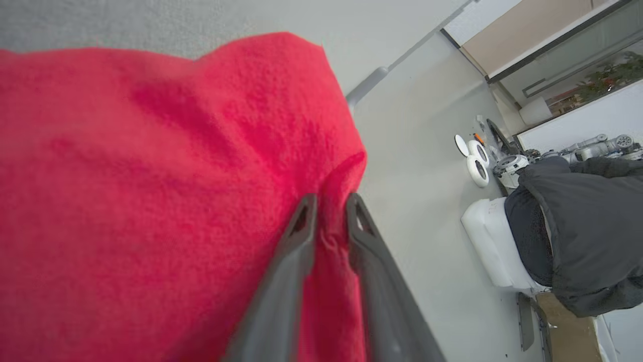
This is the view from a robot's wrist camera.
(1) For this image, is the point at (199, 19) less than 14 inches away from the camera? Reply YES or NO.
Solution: YES
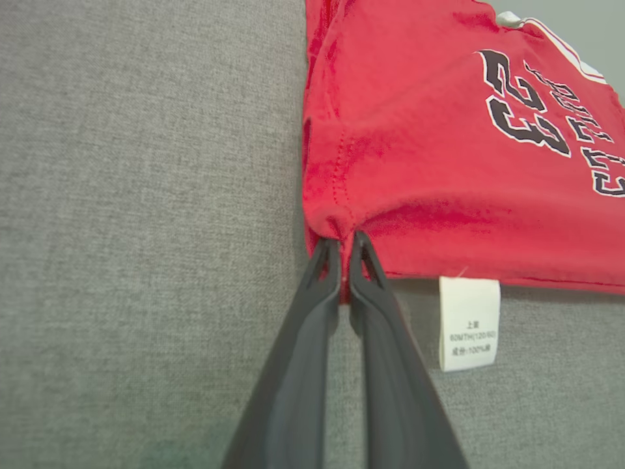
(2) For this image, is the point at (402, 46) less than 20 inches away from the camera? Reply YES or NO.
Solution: YES
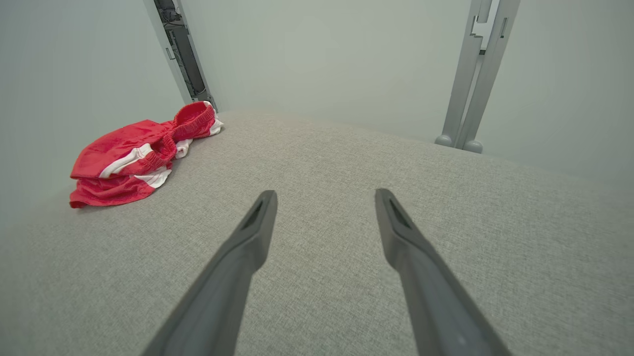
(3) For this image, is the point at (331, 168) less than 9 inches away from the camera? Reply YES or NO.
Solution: NO
